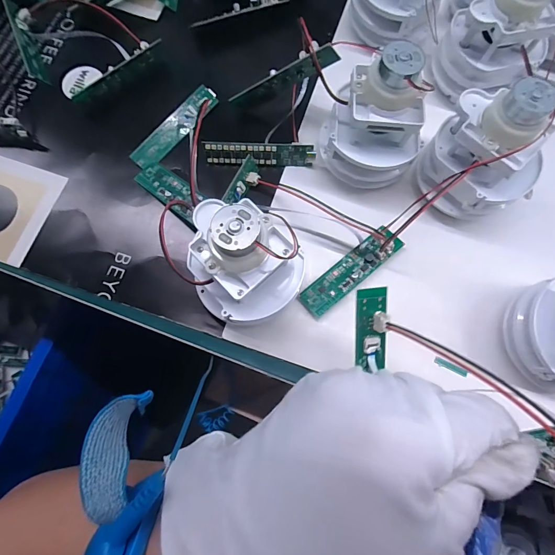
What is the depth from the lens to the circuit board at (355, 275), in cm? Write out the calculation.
Opposite edges: (308, 313), (398, 238)
Physical size across the line of sight: about 8.1 cm
Apparent size = sqrt((398 - 308)^2 + (313 - 238)^2) = 117 px
Focal length: about 350 px
Depth = focal length * physical size / apparent size = 350 * 8.1 / 117 = 24.2 cm
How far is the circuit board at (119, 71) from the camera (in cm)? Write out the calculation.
Opposite edges: (72, 101), (160, 43)
Physical size across the line of sight: about 8.5 cm
Apparent size = sqrt((160 - 72)^2 + (101 - 43)^2) = 105 px
Depth = focal length * physical size / apparent size = 350 * 8.5 / 105 = 28.3 cm
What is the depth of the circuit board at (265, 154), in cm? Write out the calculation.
Opposite edges: (204, 153), (315, 156)
Physical size across the line of sight: about 8.4 cm
Apparent size = sqrt((315 - 204)^2 + (156 - 153)^2) = 111 px
Depth = focal length * physical size / apparent size = 350 * 8.4 / 111 = 26.5 cm
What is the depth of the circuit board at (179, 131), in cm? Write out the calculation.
Opposite edges: (137, 166), (212, 90)
Physical size across the line of sight: about 8.3 cm
Apparent size = sqrt((212 - 137)^2 + (166 - 90)^2) = 107 px
Depth = focal length * physical size / apparent size = 350 * 8.3 / 107 = 27.1 cm
